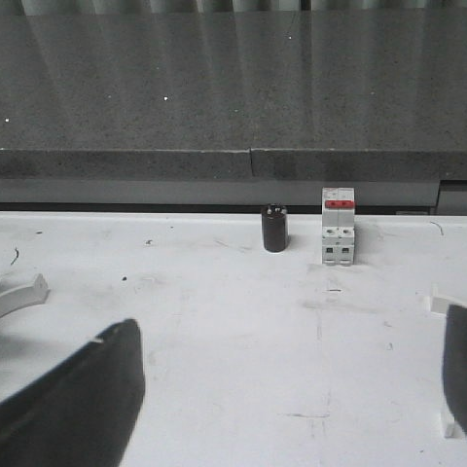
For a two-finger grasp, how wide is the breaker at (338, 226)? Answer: Looks like 3.6 centimetres.
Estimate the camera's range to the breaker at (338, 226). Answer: Looks like 53.1 centimetres.
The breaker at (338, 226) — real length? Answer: close to 8.6 centimetres
